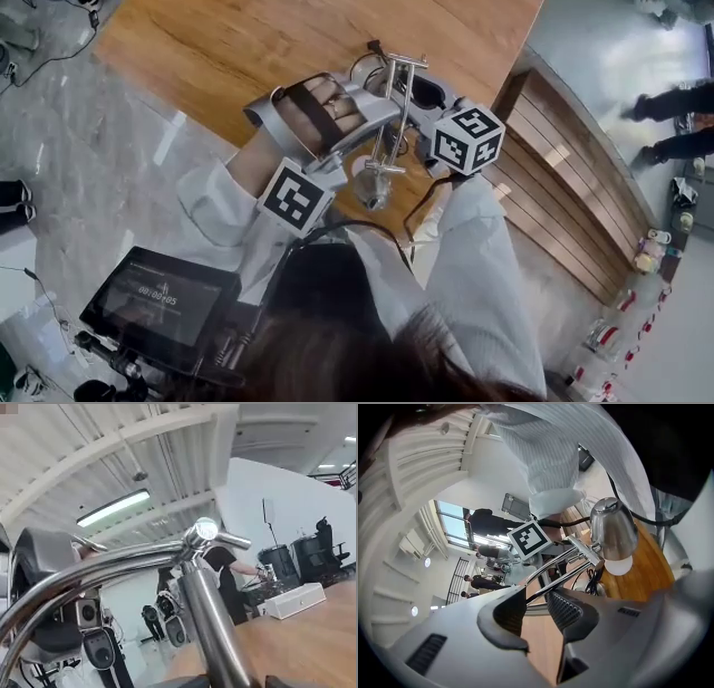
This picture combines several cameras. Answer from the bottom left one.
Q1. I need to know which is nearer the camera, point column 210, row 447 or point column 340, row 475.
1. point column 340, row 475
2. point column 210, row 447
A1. 2

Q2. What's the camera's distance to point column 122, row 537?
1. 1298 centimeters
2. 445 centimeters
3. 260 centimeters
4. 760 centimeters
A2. 2

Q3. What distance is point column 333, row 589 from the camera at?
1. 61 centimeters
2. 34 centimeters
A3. 1

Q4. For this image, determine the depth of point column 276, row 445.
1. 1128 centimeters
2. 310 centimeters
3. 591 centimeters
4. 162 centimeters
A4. 3

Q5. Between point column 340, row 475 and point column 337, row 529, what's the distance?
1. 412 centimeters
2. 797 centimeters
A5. 1

